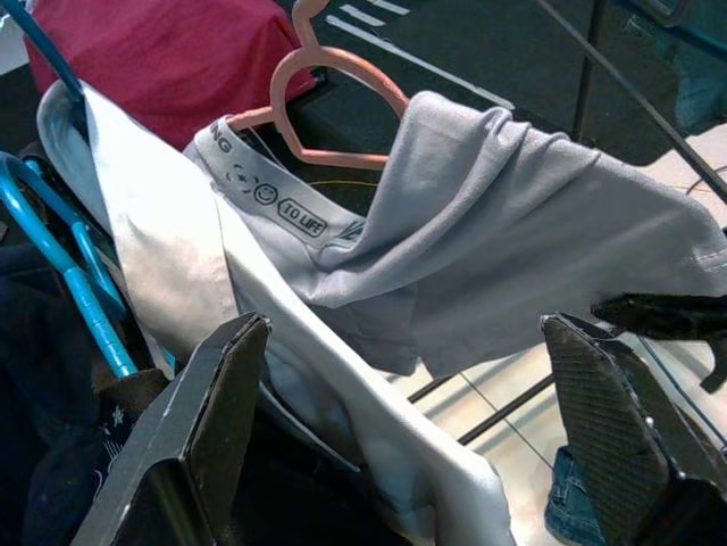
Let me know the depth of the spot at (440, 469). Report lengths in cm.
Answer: ~16.6 centimetres
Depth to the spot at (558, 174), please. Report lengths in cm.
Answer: ~21.6 centimetres
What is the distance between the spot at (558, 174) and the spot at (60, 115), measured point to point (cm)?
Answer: ~23.3 centimetres
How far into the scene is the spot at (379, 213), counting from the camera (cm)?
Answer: ~25.4 centimetres
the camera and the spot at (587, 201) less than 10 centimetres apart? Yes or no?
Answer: no
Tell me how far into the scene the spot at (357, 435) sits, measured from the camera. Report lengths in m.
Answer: ~0.201 metres
